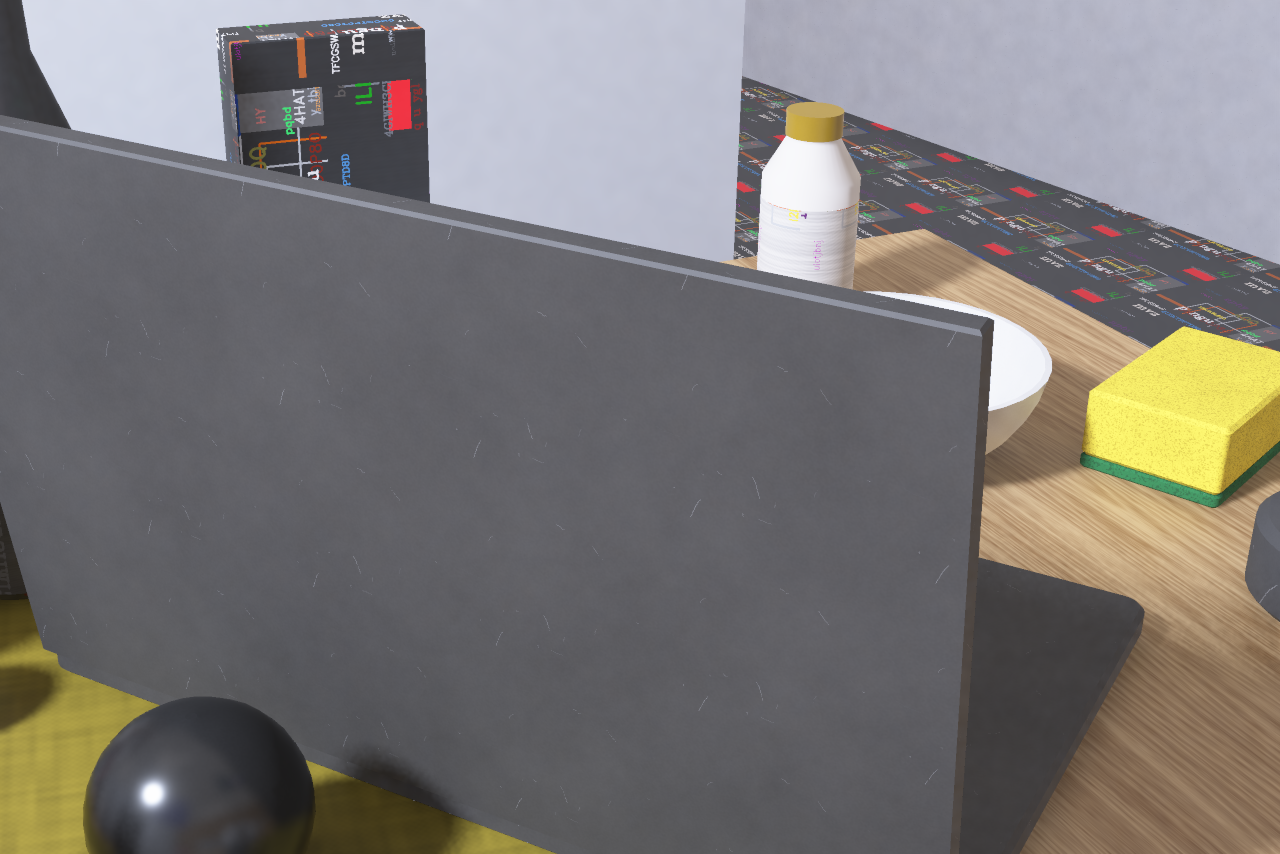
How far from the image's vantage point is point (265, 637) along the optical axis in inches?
23.11

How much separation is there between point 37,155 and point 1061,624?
39.8 cm

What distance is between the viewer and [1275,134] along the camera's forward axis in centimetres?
364.9

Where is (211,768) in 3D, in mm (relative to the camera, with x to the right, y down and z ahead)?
(-120, 96, 509)

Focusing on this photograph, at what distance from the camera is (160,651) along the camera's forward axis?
62.1 cm

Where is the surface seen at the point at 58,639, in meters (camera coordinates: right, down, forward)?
(-0.208, 0.076, 0.649)

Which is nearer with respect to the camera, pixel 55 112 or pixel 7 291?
pixel 7 291

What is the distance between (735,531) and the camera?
1.520 ft

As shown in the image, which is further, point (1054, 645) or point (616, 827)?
point (1054, 645)

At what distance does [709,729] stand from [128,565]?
0.712 feet

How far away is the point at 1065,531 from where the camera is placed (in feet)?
2.548

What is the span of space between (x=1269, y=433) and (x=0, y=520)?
1.800ft

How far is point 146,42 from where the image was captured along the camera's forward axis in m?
1.115

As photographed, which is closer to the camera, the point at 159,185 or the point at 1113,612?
the point at 159,185

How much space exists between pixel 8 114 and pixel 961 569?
1.610 feet

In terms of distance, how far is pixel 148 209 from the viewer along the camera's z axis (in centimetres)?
50.9

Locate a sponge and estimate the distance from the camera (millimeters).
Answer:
[1187,417], 793 millimeters

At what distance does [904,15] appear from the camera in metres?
4.420
